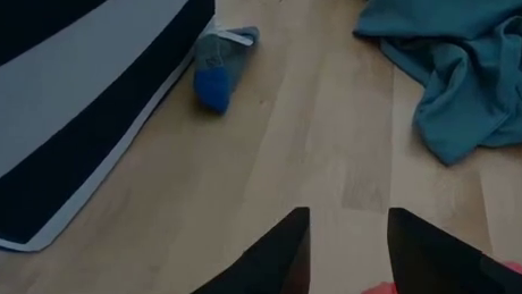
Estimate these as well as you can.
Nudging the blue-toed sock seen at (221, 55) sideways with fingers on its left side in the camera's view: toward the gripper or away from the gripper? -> toward the gripper
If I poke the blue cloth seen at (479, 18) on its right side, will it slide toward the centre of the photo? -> yes
